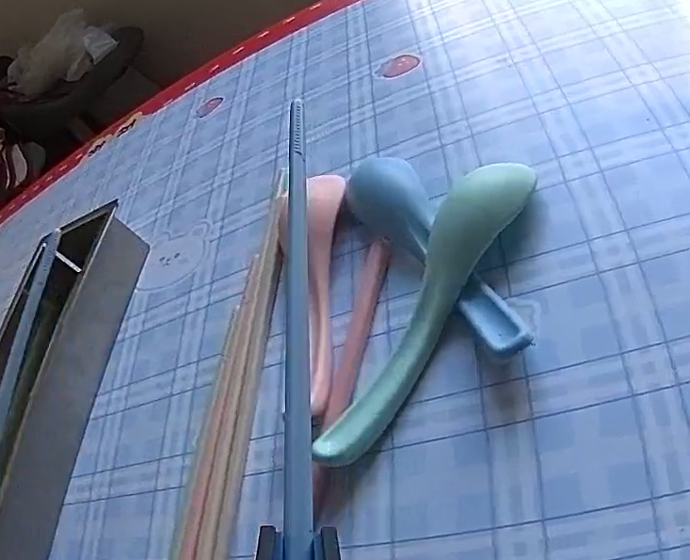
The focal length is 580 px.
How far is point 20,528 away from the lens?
0.240 meters

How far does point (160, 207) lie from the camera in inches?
15.73

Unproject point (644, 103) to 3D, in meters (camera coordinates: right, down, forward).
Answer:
(0.138, -0.088, 0.236)

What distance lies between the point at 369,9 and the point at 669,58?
0.248 m

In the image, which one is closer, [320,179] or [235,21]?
[320,179]

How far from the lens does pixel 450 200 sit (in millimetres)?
227

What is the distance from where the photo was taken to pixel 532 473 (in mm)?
169

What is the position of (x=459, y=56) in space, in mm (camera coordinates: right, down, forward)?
(69, -135, 325)

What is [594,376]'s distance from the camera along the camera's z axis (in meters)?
0.178

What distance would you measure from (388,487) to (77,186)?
1.529 ft

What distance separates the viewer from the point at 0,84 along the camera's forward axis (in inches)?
39.99

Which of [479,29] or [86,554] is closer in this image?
[86,554]

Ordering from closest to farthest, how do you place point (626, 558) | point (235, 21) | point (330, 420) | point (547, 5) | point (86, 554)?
point (626, 558) < point (330, 420) < point (86, 554) < point (547, 5) < point (235, 21)

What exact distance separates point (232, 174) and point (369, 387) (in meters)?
0.204

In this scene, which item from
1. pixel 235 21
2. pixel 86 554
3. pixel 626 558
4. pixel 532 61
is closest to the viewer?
pixel 626 558

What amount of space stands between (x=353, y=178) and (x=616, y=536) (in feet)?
0.630

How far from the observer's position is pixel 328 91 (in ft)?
1.226

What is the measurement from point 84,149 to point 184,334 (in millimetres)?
399

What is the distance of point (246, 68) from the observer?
474 millimetres

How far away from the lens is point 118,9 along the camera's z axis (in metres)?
1.122

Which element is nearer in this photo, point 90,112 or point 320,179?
point 320,179

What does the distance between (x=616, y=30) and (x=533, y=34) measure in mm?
49

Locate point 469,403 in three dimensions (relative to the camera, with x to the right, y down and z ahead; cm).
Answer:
(4.4, 4.2, 19.5)
